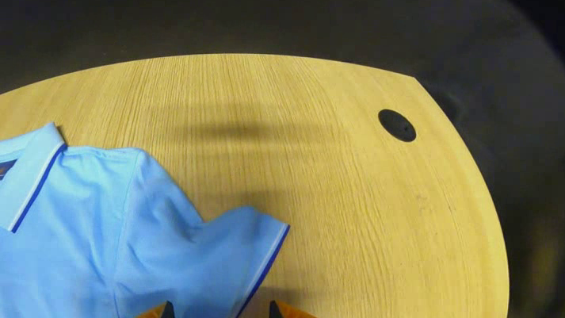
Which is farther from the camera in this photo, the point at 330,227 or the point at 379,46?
the point at 379,46

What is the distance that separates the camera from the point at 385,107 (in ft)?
1.016

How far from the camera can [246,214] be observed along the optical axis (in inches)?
6.82

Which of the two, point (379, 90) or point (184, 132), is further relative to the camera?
point (379, 90)

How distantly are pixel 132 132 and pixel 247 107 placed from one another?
0.114 meters

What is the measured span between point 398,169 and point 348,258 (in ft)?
0.404

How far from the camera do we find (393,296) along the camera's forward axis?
0.163 meters

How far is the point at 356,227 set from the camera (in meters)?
0.192

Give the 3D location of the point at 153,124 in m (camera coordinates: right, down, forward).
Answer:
(-0.116, -0.040, 0.212)

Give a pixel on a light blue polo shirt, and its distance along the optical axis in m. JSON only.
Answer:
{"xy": [65, 254], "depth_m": 0.114}

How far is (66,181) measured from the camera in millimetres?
149

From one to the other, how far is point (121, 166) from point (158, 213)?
0.185 ft

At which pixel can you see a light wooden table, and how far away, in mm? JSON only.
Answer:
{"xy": [342, 207], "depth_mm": 201}

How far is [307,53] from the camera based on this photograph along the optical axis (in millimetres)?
337

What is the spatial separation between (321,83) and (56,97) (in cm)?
33.1

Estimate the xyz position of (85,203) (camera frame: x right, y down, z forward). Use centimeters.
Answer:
(-14.4, 3.3, 14.3)

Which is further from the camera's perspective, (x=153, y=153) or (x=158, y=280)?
(x=153, y=153)

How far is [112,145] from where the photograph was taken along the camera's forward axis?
0.190m

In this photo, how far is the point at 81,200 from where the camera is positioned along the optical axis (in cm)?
14.4
